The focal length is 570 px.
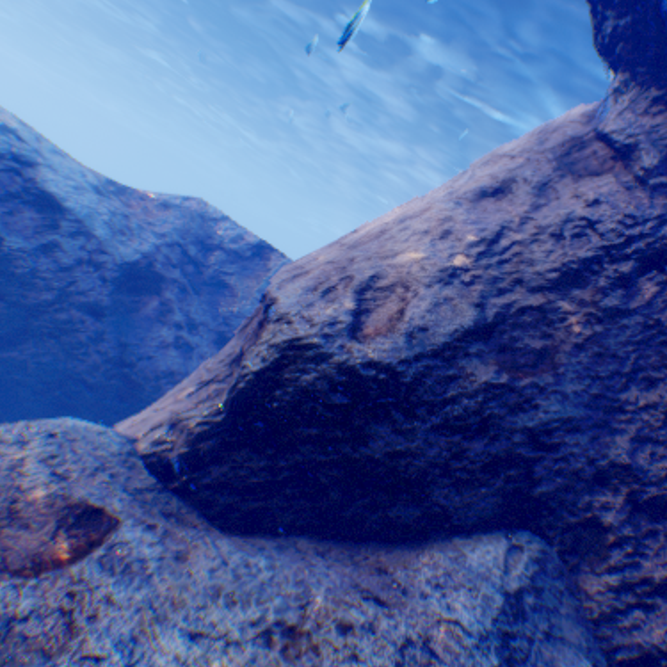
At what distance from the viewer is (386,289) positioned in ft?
13.3

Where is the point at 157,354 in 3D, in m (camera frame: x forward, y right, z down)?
(7.55, -2.09, 0.19)

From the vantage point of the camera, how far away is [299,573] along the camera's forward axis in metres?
3.72

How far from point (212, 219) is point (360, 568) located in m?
6.24

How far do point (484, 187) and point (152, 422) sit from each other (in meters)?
3.30

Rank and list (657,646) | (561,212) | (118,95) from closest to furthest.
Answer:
1. (657,646)
2. (561,212)
3. (118,95)

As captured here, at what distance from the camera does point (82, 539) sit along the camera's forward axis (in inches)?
151

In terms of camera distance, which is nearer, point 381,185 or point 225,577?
point 225,577

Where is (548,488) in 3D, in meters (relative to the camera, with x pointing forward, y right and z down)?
(3.85, 1.48, 1.03)

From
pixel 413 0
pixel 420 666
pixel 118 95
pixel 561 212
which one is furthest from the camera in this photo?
pixel 118 95

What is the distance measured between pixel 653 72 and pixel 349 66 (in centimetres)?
1661

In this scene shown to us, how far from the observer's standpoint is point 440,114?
18.7 m

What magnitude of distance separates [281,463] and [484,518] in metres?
1.42

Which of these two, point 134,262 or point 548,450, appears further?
point 134,262

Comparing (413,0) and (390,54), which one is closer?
(413,0)

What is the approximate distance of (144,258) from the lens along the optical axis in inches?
295

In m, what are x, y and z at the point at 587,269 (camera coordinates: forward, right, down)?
(3.97, 1.90, -0.48)

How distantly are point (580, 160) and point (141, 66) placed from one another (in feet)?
124

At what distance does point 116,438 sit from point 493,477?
2768 millimetres

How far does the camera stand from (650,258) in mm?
3818

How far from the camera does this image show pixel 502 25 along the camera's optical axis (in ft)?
39.5

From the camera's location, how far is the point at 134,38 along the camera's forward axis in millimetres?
30349

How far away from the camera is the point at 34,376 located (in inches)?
298
